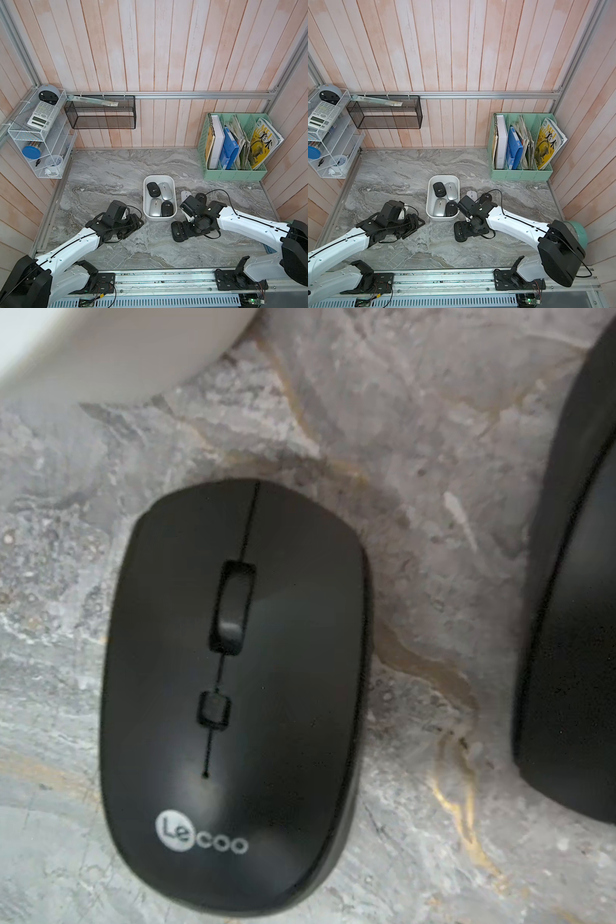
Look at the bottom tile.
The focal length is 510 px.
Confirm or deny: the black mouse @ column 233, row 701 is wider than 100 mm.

No

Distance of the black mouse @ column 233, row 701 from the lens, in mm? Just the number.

103

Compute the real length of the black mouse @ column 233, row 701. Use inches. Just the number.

3.5

